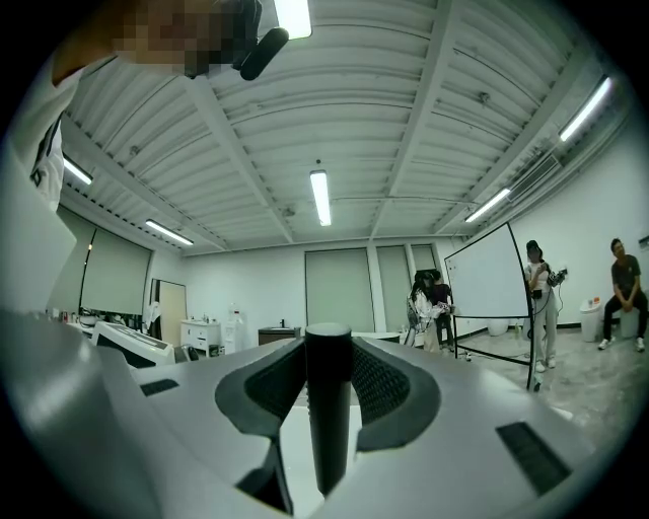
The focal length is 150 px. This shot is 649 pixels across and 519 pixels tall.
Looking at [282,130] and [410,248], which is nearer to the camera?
[282,130]

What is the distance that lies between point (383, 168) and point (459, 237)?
423.8cm

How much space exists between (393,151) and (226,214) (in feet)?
13.049

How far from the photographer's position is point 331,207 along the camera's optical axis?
350.6 cm

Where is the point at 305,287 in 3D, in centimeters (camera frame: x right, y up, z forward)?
(-60.4, -82.5, 445.3)

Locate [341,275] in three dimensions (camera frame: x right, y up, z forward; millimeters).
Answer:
(448, -470, 4529)

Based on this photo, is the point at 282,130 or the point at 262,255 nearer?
the point at 282,130

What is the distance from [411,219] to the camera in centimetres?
396.5

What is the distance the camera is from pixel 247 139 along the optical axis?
1.791 metres

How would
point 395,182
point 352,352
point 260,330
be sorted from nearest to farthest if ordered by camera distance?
1. point 352,352
2. point 395,182
3. point 260,330

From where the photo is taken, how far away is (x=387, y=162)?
2349mm

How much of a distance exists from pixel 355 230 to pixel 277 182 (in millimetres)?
2643

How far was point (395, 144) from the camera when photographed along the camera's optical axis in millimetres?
2001

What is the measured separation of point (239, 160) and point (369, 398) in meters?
2.755

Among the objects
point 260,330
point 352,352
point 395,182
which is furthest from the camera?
point 260,330

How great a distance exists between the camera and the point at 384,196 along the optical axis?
9.836 feet

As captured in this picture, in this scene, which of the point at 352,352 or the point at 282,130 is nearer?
the point at 352,352

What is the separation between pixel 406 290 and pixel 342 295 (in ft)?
6.471

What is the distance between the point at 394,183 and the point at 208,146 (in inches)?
130.62

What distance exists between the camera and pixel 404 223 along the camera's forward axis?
13.674 ft

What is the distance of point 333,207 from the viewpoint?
3509mm

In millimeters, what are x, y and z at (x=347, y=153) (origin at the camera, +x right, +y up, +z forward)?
(345, 1734, 2203)

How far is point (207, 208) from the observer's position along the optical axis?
10.216 ft
